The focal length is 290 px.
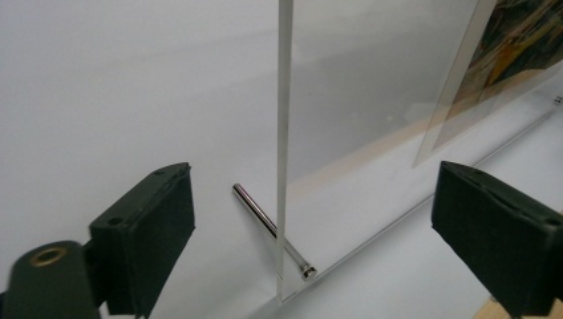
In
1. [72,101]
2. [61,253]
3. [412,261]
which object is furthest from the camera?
[72,101]

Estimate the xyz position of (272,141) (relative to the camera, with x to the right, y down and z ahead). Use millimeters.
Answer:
(-6, -13, 203)

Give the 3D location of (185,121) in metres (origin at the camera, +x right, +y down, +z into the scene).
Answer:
(-0.069, -0.027, 0.205)

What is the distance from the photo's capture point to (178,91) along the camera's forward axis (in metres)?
0.23

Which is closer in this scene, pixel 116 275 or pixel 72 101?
pixel 116 275

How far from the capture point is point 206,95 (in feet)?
0.74

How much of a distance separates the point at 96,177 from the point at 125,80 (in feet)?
0.31

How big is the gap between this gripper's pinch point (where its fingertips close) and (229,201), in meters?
0.07

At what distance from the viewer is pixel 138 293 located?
0.07m

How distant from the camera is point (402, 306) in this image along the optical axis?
143 mm

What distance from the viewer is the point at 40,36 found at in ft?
0.81

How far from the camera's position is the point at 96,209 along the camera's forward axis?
155 millimetres

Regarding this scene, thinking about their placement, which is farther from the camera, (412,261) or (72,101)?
(72,101)

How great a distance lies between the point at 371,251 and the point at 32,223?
7.02 inches

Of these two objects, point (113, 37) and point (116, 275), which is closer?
point (116, 275)

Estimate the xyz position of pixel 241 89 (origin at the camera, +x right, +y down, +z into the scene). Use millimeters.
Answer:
(-33, -57, 236)

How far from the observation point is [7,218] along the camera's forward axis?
14.6 centimetres

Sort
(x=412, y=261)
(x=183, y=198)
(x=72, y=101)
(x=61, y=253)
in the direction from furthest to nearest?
1. (x=72, y=101)
2. (x=412, y=261)
3. (x=183, y=198)
4. (x=61, y=253)

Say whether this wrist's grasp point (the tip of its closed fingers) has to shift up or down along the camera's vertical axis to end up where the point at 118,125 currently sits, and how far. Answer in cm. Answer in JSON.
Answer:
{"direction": "up", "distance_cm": 3.1}

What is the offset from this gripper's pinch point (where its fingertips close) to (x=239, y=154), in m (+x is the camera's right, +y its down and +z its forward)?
(-0.037, -0.011, 0.078)

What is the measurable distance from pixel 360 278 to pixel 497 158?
160mm

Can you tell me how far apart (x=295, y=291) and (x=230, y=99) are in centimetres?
14.9

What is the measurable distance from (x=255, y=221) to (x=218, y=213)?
2.2cm

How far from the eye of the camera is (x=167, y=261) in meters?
0.08

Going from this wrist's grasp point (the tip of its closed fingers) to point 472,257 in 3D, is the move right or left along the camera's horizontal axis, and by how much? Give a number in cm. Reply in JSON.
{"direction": "right", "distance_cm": 4.5}

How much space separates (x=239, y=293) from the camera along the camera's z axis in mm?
138

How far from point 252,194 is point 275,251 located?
0.123 ft
